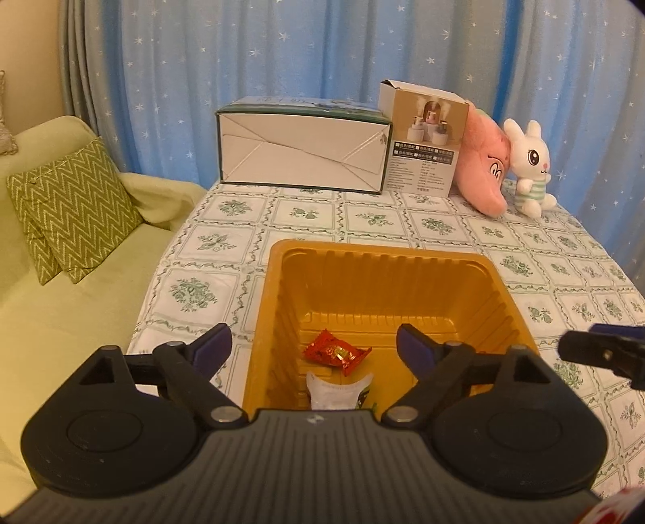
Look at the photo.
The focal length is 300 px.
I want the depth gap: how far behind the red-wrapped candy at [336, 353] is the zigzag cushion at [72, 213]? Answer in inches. about 18.6 inches
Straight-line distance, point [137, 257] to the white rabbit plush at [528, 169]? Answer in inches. about 41.1 inches
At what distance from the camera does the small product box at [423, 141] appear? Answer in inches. about 17.9 inches
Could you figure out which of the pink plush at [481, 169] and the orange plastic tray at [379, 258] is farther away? the pink plush
